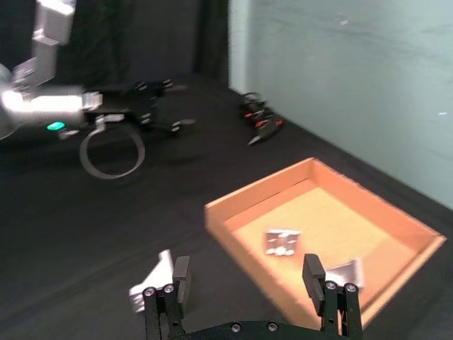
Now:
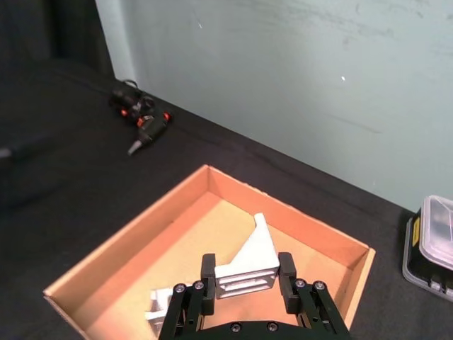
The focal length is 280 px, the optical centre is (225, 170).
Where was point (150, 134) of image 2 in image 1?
[266, 132]
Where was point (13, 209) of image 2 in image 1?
[175, 163]
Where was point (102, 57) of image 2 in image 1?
[223, 75]
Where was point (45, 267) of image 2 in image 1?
[196, 199]
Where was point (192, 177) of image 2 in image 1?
[300, 163]
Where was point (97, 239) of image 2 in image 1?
[227, 191]
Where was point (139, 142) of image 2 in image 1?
[258, 137]
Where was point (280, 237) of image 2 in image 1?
[360, 221]
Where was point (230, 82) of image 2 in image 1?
[328, 108]
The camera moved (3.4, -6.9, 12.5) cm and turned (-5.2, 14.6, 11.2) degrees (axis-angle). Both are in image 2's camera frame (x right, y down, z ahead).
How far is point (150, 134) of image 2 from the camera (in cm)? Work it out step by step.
In image 1: (266, 132)
Lens distortion: small
Corrected for the turn = (266, 132) rotated by (5.2, -14.6, -11.2) degrees = (184, 105)
Parallax in x = 184 - 150 = 34 px
Pixels from centre = 184 - 225 = -41 px
Depth = (focal length * move right - pixels from centre * move ahead) / parallax = (280 * 3.4 - (-41) * 12.5) / 34 = (952 - (-512.5)) / 34 = 1464.5 / 34 = 43.1 cm
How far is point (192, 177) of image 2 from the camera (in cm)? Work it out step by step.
In image 1: (300, 163)
Lens distortion: small
Corrected for the turn = (300, 163) rotated by (5.2, -14.6, -11.2) degrees = (222, 131)
Parallax in y = 131 - 177 = -46 px
Pixels from centre = 131 - 170 = -39 px
Depth = (focal length * move down - pixels from centre * move ahead) / parallax = (280 * (-6.9) - (-39) * 12.5) / (-46) = (-1932 - (-487.5)) / (-46) = -1444.5 / (-46) = 31.4 cm
